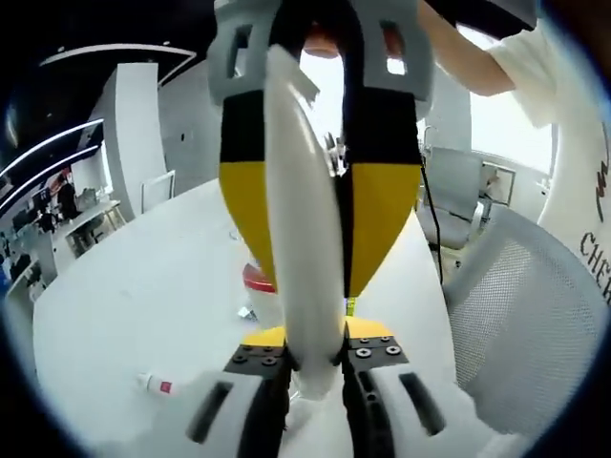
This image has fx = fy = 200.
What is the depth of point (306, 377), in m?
0.077
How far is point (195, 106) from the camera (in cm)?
236.6
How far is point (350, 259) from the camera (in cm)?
6.1
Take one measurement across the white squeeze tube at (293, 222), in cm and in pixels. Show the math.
Real span ≈ 1.8 cm
Endpoints: (269, 225), (339, 217)
Apparent span = sqrt((339 - 269)^2 + (225 - 217)^2) = 70 px
